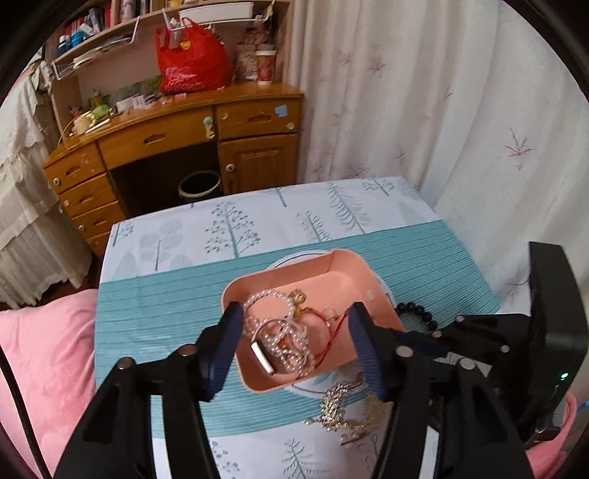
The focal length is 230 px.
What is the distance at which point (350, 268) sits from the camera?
0.971ft

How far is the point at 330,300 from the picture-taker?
0.29 metres

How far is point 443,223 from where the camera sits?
409 millimetres

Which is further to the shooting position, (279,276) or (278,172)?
(278,172)

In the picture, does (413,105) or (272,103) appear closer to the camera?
(413,105)

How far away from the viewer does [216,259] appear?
0.32m

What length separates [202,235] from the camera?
0.34 m

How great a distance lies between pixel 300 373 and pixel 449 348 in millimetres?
147

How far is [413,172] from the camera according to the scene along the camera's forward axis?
48.8 centimetres

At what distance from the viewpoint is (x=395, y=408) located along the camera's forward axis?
5.2 cm

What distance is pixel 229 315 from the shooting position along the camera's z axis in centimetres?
10.3

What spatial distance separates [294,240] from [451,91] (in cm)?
47.9

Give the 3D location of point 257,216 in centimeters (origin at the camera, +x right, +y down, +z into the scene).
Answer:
(-6.0, -5.5, 37.5)

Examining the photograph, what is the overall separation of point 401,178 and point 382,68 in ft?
1.04

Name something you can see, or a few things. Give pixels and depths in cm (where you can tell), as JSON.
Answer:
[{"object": "white curtain", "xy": [460, 92]}, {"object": "pearl bracelet", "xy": [265, 298]}, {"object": "gold necklace", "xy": [341, 409]}, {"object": "black bead bracelet", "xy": [419, 313]}, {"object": "pink tray", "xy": [331, 268], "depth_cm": 31.0}, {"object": "red bag", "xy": [191, 62]}]

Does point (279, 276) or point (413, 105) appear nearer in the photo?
point (279, 276)

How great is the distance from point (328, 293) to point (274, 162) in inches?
31.67

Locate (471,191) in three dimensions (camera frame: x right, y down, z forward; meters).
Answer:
(0.342, -0.113, 0.327)
